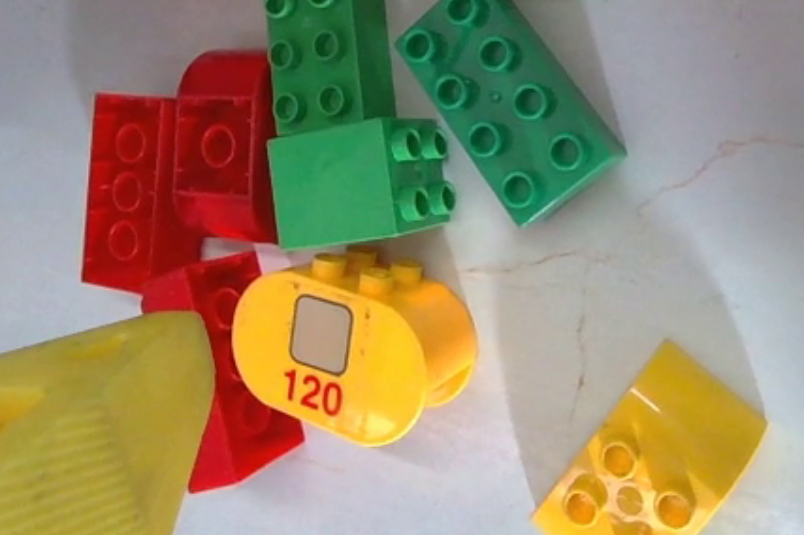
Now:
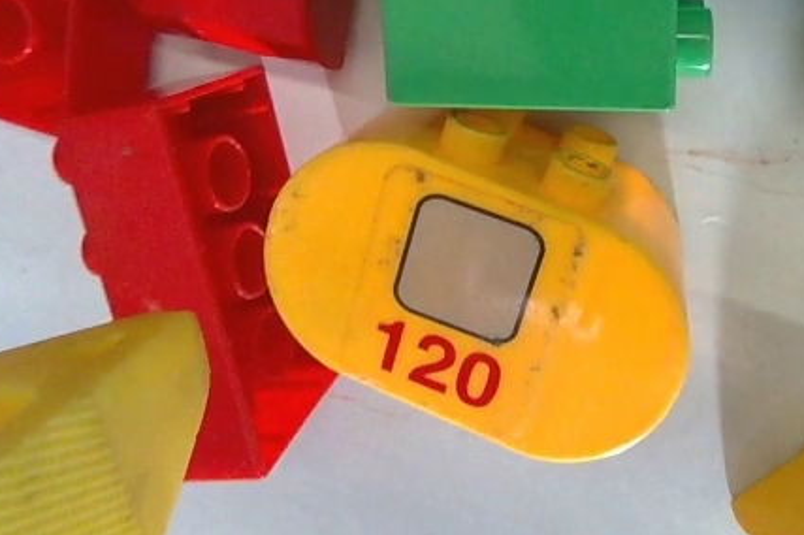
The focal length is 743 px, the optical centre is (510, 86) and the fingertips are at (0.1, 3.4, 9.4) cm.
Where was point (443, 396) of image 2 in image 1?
[317, 411]
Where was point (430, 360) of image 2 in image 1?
[309, 390]
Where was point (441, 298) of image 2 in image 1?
[311, 353]
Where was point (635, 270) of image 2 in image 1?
[395, 321]
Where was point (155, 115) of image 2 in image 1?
[184, 274]
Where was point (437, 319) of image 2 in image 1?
[310, 365]
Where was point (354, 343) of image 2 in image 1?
[274, 386]
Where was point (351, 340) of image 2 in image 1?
[272, 384]
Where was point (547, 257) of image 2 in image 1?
[354, 321]
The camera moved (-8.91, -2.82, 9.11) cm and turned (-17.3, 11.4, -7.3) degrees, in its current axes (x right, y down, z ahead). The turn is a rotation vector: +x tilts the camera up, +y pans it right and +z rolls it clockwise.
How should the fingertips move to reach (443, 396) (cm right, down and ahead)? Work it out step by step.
Same point in image 1: (317, 411)
Lens distortion: small
With the camera's turn undone = (317, 411) rotated by (17.3, -11.4, 7.3) degrees = (143, 147)
Shift in x = 143 - 443 = -300 px
Pixels from centre = 143 - 510 = -367 px
Depth = (focal length × move right - pixels from centre × move ahead) / shift = (743 × (-8.91) - (-367) × 9.11) / (-300) = (-6620.13 - (-3343.37)) / (-300) = -3276.76 / (-300) = 10.9 cm
Right of the camera = (x - centre x) × depth / focal length = (443 - 510) × 10.9 / 743 = -1.0 cm
Down from the camera = (y - centre y) × depth / focal length = (396 - 86) × 10.9 / 743 = 4.5 cm
From the fingertips = (right, down, depth) - fingertips = (-1.0, 4.5, 10.9) - (0.1, 3.4, 9.4) = (-1.1, 1.1, 1.5) cm
If I closed now, would that point be between the fingertips? maybe
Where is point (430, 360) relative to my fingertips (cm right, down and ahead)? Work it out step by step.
Same point in image 1: (309, 390)
Lens distortion: small
With the camera's turn undone = (309, 390) rotated by (17.3, -11.4, 7.3) degrees = (135, 127)
Shift in x = 135 - 430 = -295 px
Pixels from centre = 135 - 510 = -375 px
Depth = (focal length × move right - pixels from centre × move ahead) / shift = (743 × (-8.91) - (-375) × 9.11) / (-295) = (-6620.13 - (-3416.25)) / (-295) = -3203.88 / (-295) = 10.9 cm
Right of the camera = (x - centre x) × depth / focal length = (430 - 510) × 10.9 / 743 = -1.2 cm
Down from the camera = (y - centre y) × depth / focal length = (360 - 86) × 10.9 / 743 = 4.0 cm
From the fingertips = (right, down, depth) - fingertips = (-1.2, 4.0, 10.9) - (0.1, 3.4, 9.4) = (-1.3, 0.6, 1.5) cm
If I closed now, would that point be between the fingertips? maybe
